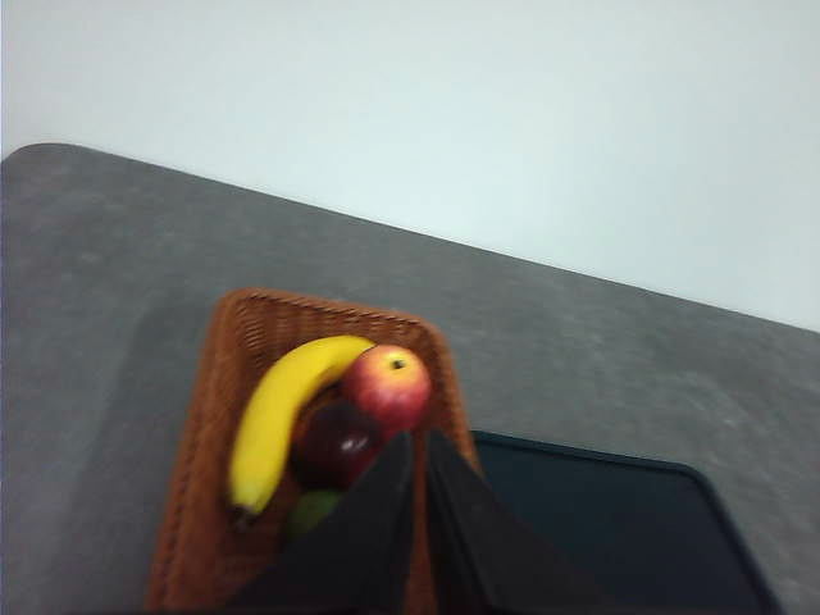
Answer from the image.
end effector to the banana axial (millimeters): 255
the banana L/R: left
